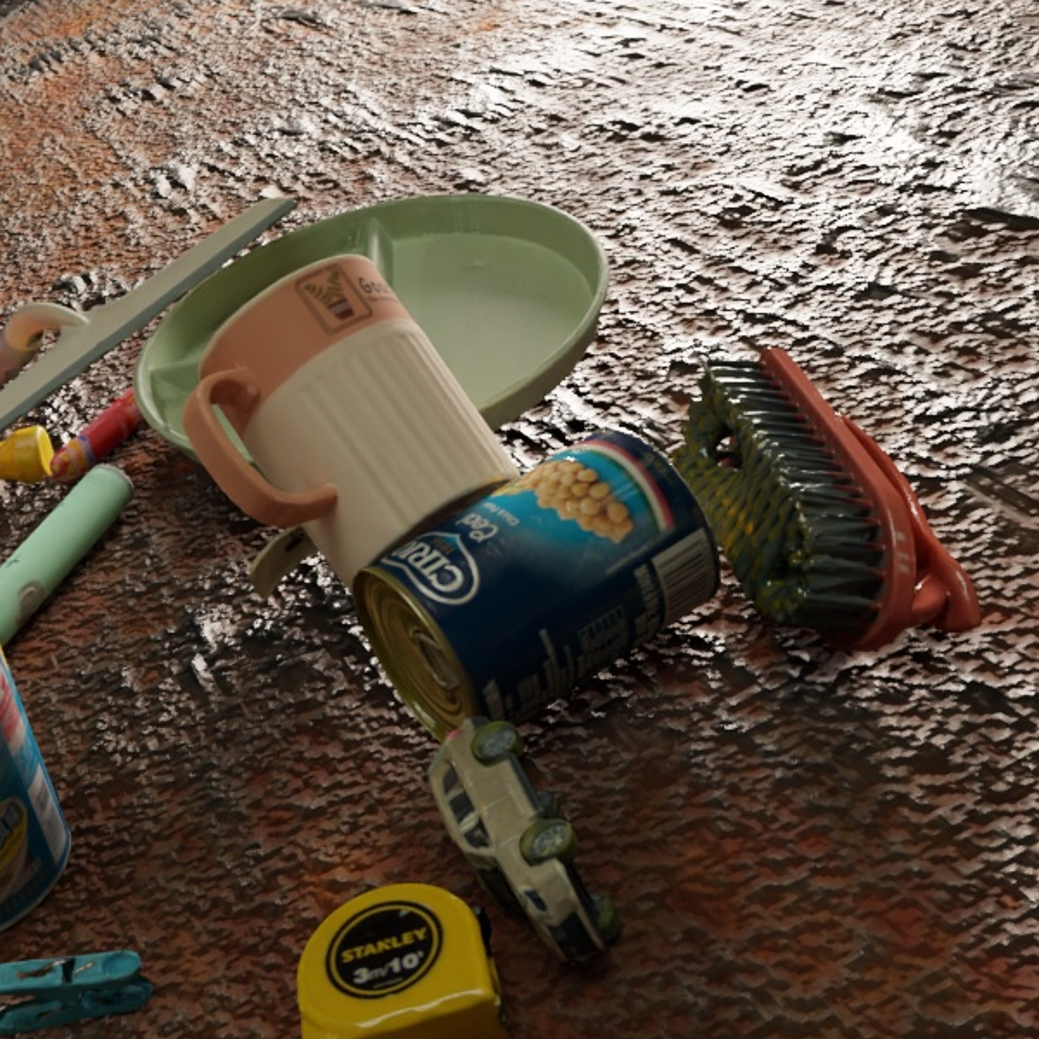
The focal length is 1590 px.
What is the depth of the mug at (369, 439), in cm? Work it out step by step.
Edge pixels: (247, 304), (410, 538)
Actual span parallel to the image plane ≈ 10.7 cm
Span in the image = √((410 - 247)² + (538 - 304)²) = 285 px
Depth = focal length · actual span / span in the image = 1590 · 10.7 / 285 = 59.7 cm
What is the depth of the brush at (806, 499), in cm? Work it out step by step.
Edge pixels: (715, 360), (892, 641)
Actual span parallel to the image plane ≈ 11.8 cm
Span in the image = √((892 - 715)² + (641 - 360)²) = 332 px
Depth = focal length · actual span / span in the image = 1590 · 11.8 / 332 = 56.5 cm
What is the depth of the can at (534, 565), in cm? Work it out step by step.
Edge pixels: (387, 676), (692, 495)
Actual span parallel to the image plane ≈ 12.6 cm
Span in the image = √((692 - 387)² + (676 - 495)²) = 355 px
Depth = focal length · actual span / span in the image = 1590 · 12.6 / 355 = 56.4 cm
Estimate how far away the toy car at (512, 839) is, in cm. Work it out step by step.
Edge pixels: (451, 730), (586, 961)
Actual span parallel to the image plane ≈ 8.1 cm
Span in the image = √((586 - 451)² + (961 - 730)²) = 268 px
Depth = focal length · actual span / span in the image = 1590 · 8.1 / 268 = 48.1 cm
